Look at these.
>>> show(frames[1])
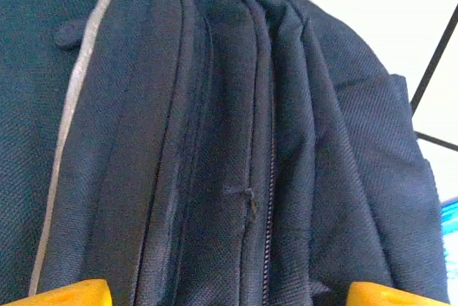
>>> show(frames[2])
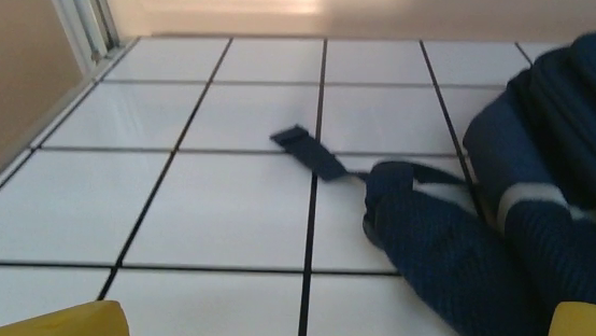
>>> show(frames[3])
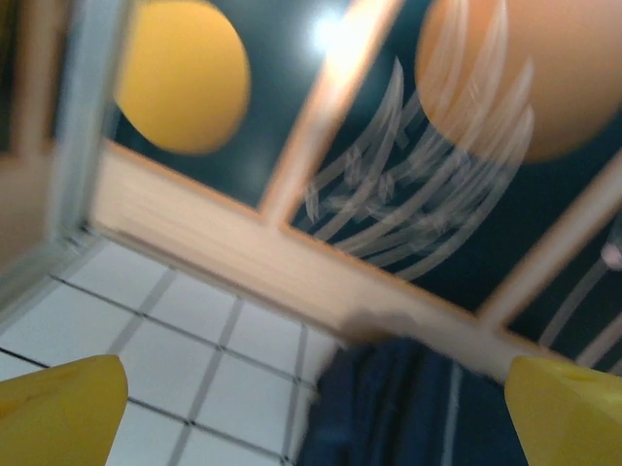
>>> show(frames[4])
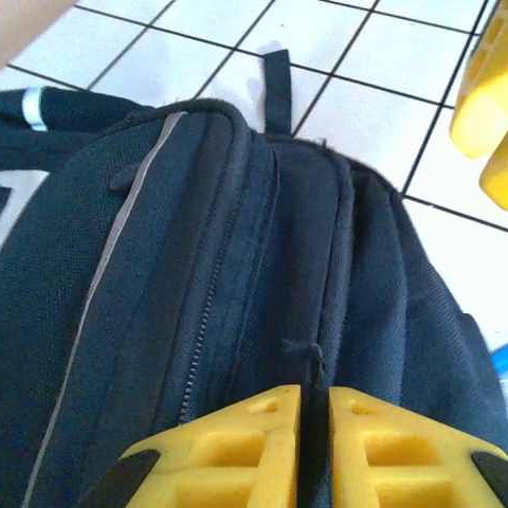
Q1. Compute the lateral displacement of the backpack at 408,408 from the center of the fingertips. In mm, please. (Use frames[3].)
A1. 102 millimetres to the right or so.

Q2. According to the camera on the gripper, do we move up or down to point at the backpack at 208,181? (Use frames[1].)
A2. Move the hand up.

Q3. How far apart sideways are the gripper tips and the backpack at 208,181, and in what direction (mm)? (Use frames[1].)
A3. 7 millimetres to the left.

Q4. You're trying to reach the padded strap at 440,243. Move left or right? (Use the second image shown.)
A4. The padded strap at 440,243? right.

